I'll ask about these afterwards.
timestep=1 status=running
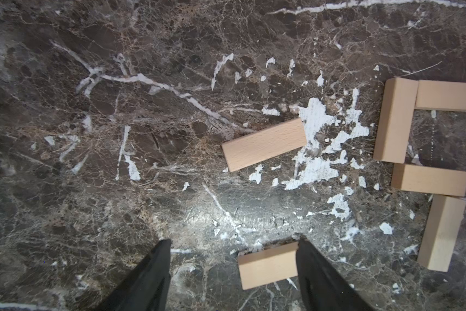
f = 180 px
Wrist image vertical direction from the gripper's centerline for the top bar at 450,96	Up
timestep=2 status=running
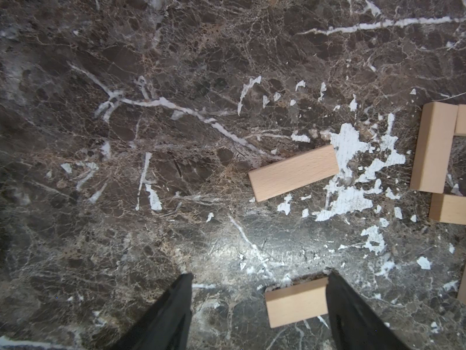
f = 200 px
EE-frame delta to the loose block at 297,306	Right by 40 millimetres / down by 121 millimetres / forward by 64 millimetres
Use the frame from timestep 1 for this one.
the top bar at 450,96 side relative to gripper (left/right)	Right
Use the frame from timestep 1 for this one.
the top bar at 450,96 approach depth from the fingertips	153 millimetres
